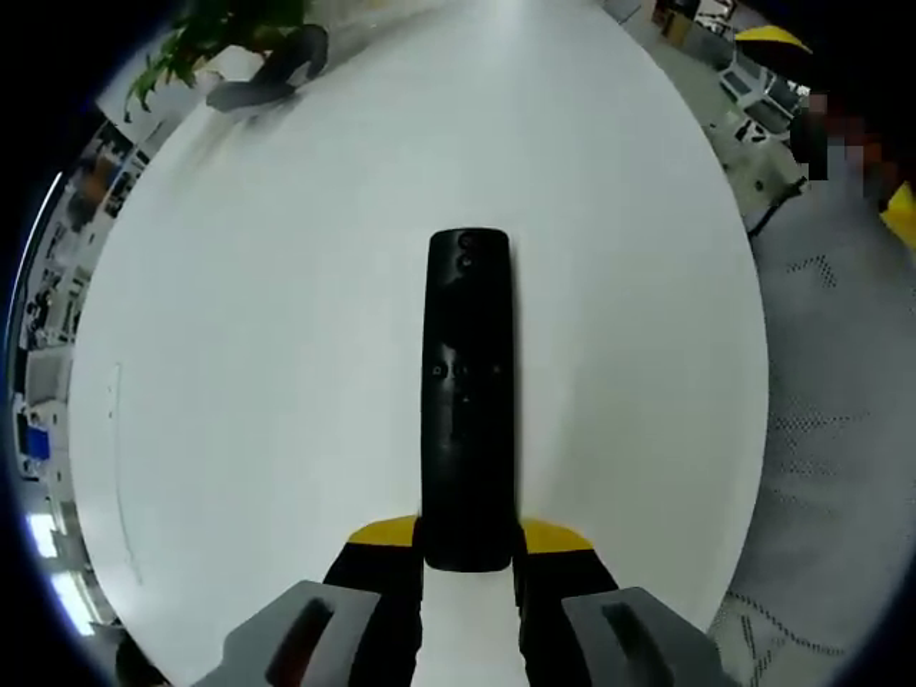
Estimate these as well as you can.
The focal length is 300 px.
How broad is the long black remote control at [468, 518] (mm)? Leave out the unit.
35
